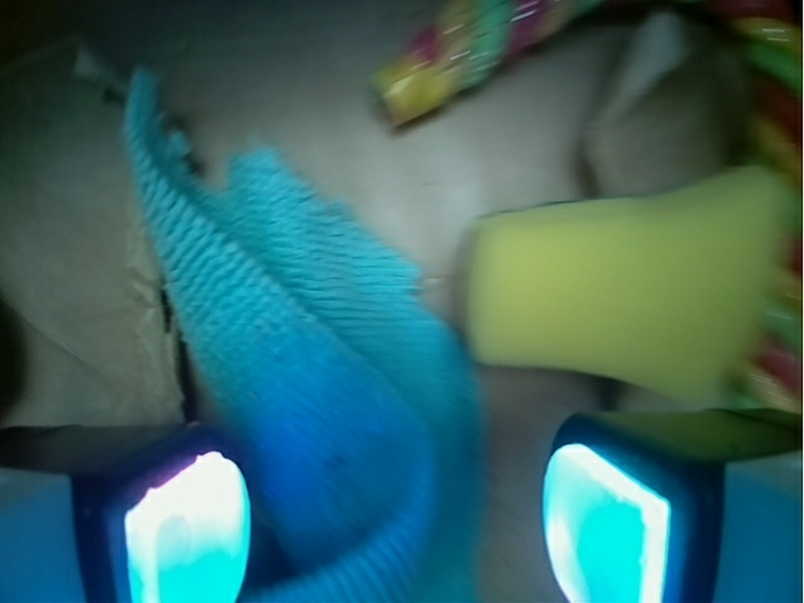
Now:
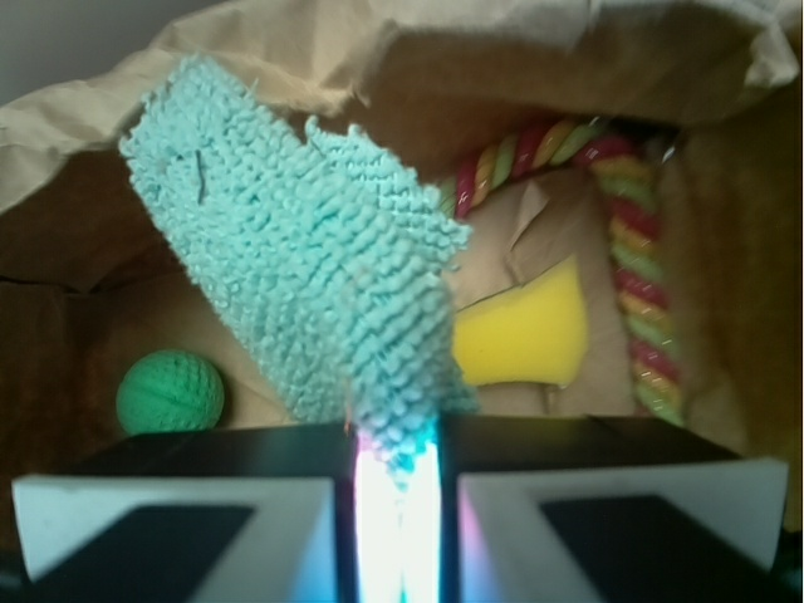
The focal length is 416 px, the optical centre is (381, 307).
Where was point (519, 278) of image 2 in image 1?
[607, 186]
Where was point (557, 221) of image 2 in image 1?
[675, 100]
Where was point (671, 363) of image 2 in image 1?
[790, 361]
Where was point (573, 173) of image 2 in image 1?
[707, 26]
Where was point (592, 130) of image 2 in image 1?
out of view
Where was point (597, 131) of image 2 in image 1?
out of view
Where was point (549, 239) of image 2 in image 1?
[659, 128]
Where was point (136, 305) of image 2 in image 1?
out of view
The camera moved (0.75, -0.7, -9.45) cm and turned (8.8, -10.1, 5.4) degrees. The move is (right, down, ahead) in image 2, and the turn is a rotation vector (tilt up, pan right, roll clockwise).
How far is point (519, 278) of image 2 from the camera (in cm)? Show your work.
Same point in image 1: (607, 186)
Lens distortion: small
Without the rotation = (607, 186) rotated by (-8.8, 10.1, -5.4) degrees = (691, 217)
Disparity in x = 691 - 519 = 172 px
Pixels from centre = 691 - 381 = 310 px
Depth = (focal length * move right - pixels from centre * move ahead) / disparity = (416 * 0.75 - 310 * (-9.45)) / 172 = (312 - (-2929.5)) / 172 = 3241.5 / 172 = 18.8 cm
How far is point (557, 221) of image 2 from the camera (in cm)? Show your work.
Same point in image 1: (675, 100)
Lens distortion: too large to triangulate
Estimated depth: about 18.7 cm
